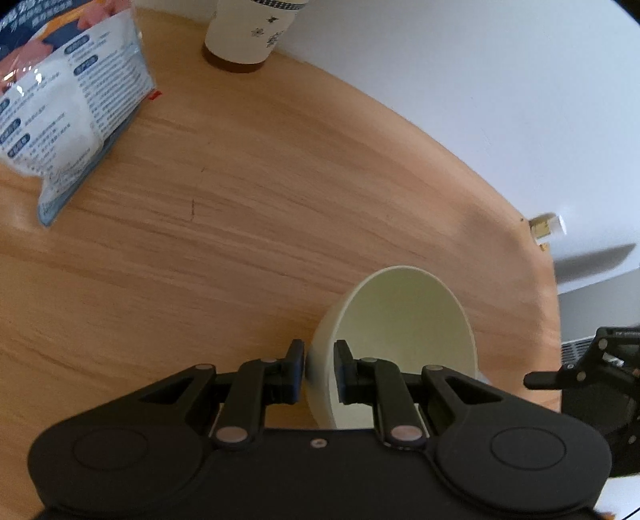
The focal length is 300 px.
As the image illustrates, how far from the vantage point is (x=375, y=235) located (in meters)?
0.254

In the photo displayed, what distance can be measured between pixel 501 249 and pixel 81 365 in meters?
0.489

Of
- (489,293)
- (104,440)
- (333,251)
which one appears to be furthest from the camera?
(489,293)

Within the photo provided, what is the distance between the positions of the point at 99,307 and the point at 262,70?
0.836ft

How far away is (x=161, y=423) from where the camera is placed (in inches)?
2.26

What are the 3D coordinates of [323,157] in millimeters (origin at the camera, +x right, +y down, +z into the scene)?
(3, -101, 250)

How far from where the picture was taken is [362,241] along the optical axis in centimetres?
24.5

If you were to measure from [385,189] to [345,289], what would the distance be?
0.381 ft

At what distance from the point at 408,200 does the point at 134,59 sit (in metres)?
0.277

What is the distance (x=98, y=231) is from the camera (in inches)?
5.69

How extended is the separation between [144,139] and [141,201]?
2.03 inches

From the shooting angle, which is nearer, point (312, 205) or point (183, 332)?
point (183, 332)

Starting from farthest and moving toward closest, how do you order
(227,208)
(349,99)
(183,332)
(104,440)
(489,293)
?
(489,293)
(349,99)
(227,208)
(183,332)
(104,440)

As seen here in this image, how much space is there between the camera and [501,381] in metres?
0.307

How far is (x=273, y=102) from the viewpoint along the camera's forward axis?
238 mm

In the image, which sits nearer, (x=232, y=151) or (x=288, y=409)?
(x=288, y=409)

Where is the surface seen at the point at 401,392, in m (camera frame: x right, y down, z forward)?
(0.022, 0.033, 0.076)

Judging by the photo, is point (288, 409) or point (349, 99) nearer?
point (288, 409)

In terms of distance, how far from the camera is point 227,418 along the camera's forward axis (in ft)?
0.206

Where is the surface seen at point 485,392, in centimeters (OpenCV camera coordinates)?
(4.8, 3.5, 7.2)

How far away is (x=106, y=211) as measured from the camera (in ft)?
0.491

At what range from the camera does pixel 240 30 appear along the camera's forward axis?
18.1 centimetres

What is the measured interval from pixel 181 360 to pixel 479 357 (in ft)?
0.978
